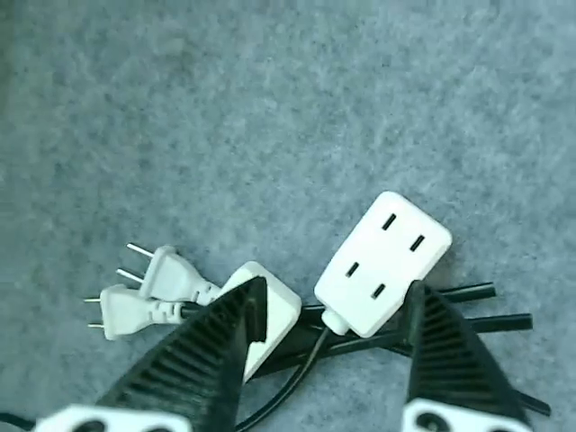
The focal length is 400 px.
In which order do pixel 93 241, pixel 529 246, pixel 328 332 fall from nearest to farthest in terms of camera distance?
1. pixel 529 246
2. pixel 328 332
3. pixel 93 241

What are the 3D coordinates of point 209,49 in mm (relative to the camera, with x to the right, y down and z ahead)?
(-40, -75, 184)

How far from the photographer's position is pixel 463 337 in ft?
0.33

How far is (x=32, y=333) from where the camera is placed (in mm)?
216

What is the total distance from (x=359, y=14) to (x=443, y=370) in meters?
0.14

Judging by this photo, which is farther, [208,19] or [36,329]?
[36,329]

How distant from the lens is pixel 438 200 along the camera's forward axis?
0.17 m

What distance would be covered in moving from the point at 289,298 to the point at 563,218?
11.4 cm

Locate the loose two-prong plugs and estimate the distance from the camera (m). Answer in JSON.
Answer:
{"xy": [169, 271], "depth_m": 0.191}

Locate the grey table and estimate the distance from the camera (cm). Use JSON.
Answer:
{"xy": [271, 90], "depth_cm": 17.9}

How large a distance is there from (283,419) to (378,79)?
15.7 centimetres

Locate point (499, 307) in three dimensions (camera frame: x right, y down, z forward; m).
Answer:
(0.082, 0.037, 0.164)

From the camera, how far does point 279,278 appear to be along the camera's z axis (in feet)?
0.61

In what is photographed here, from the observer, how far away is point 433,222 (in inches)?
6.35

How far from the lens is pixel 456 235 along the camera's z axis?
0.17 meters

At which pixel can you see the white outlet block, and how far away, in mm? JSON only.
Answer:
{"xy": [382, 263], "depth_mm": 169}

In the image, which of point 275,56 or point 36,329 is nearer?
point 275,56

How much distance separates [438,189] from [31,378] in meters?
0.23

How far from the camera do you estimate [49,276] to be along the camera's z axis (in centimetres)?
21.2

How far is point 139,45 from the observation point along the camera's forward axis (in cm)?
19.1
